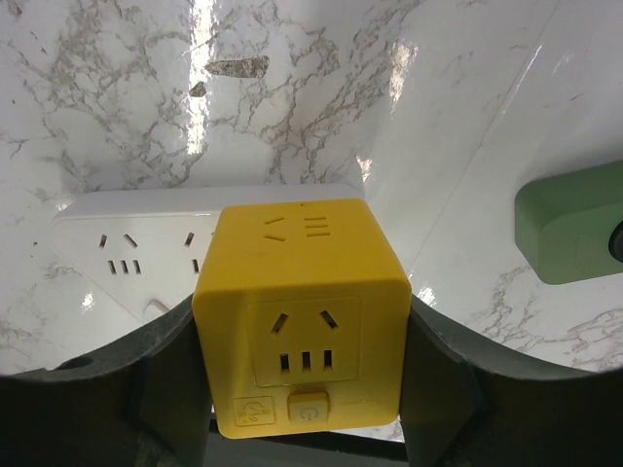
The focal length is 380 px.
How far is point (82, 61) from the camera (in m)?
0.159
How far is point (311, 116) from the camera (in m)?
0.170
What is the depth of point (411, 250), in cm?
21.5
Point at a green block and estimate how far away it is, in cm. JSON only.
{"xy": [574, 219], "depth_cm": 16.4}
